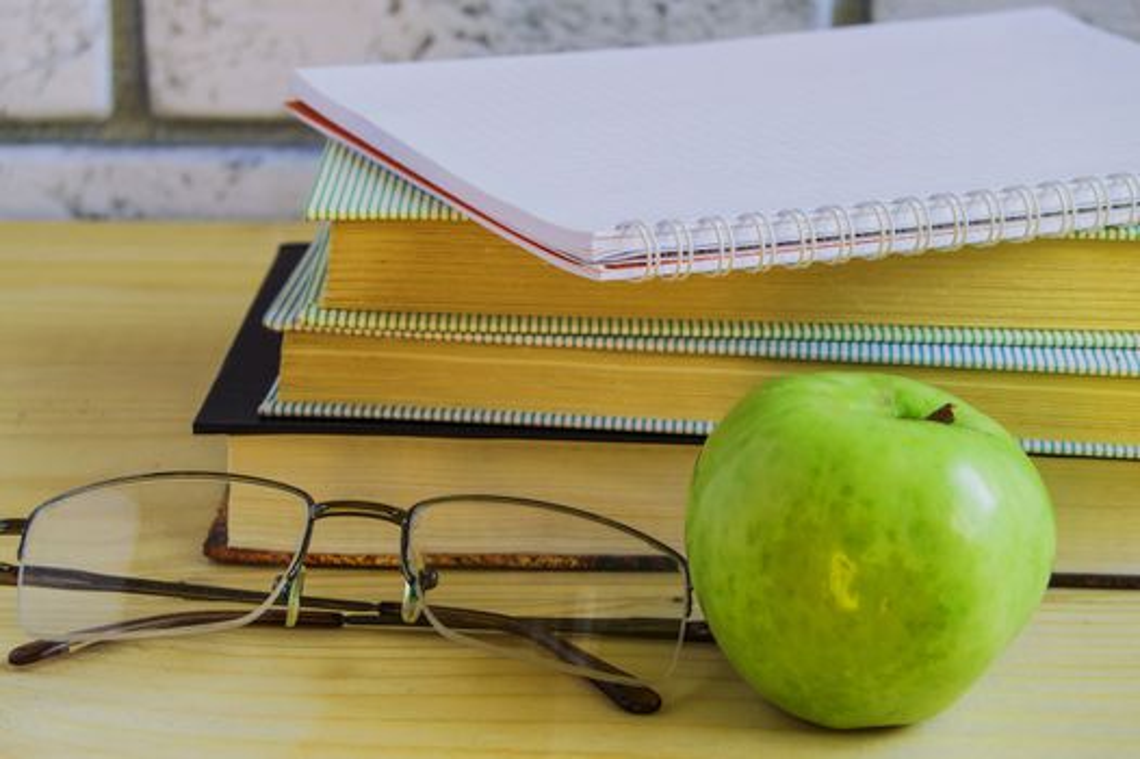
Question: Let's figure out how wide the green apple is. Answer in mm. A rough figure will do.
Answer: 76 mm

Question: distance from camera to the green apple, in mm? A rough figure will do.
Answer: 561 mm

